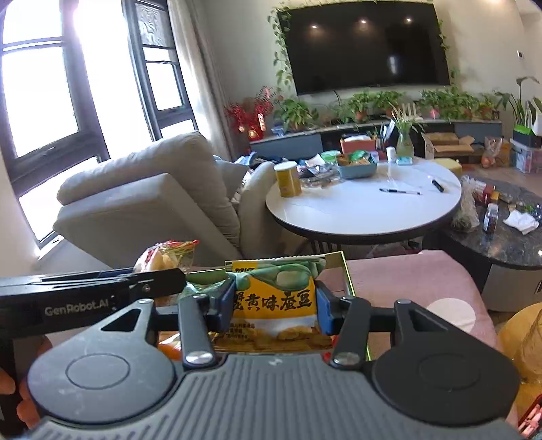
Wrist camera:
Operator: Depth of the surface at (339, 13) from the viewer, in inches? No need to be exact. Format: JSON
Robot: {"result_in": 66}
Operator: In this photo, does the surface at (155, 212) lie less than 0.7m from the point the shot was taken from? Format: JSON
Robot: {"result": true}
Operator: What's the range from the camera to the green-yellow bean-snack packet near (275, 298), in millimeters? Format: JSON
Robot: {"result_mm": 123}
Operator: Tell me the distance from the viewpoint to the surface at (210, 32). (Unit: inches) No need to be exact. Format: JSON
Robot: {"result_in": 77}
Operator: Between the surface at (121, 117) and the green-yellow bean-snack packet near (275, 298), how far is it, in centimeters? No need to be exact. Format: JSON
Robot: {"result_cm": 181}
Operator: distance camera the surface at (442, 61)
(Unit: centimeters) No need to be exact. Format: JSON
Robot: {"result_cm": 166}
